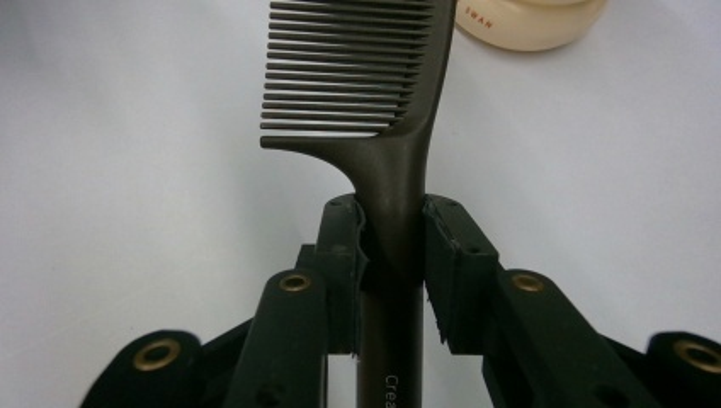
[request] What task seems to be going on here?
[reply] The gripper is holding a comb by its handle, perhaps to pick it up or move it.
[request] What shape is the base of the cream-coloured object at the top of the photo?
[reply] Round
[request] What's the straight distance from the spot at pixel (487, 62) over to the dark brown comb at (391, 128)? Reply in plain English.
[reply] roughly 0.155 metres
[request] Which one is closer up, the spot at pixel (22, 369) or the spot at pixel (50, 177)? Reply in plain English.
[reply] Looks like the spot at pixel (22, 369).
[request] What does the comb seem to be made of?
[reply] It seems to be made of plastic.
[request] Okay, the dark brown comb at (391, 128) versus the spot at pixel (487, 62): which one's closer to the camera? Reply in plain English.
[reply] the dark brown comb at (391, 128)
